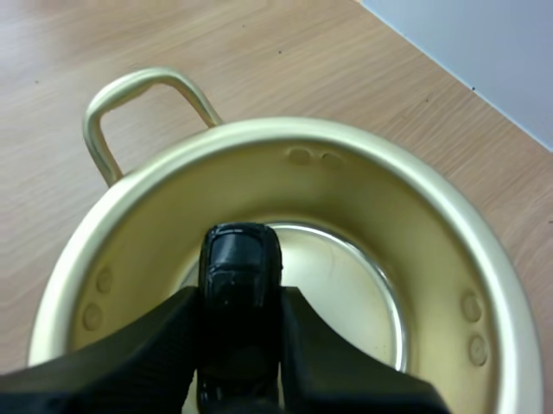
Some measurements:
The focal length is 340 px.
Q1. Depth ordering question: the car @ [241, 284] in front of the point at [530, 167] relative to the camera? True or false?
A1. true

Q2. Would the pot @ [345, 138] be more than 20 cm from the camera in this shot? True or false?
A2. false

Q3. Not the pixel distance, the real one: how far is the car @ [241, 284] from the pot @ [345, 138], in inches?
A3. 2.9

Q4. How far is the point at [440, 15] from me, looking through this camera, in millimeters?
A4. 237

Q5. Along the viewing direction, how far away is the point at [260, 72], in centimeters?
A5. 26.0

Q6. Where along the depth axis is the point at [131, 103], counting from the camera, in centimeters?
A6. 24.9

